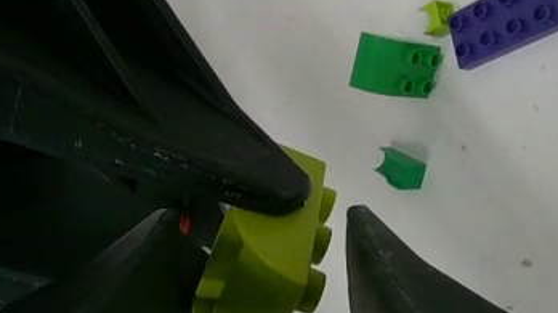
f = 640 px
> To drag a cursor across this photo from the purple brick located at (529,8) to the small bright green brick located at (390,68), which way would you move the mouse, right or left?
Left.
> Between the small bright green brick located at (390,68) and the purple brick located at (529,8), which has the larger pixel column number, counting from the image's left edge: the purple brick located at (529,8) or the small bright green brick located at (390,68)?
The purple brick.
